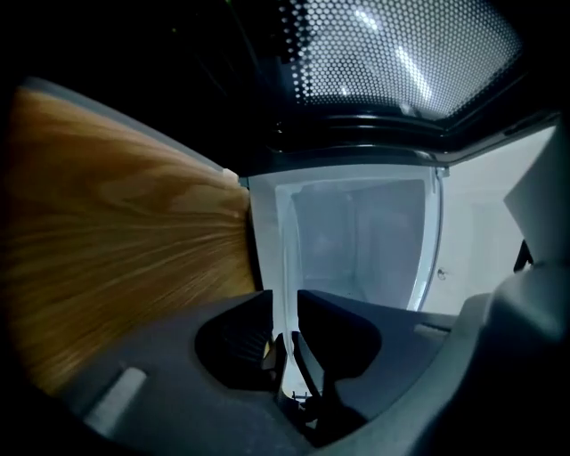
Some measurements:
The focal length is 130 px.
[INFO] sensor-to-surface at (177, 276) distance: 6.7 cm.
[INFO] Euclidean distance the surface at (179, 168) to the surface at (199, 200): 2.8 cm.
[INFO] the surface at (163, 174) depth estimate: 6.0 cm.
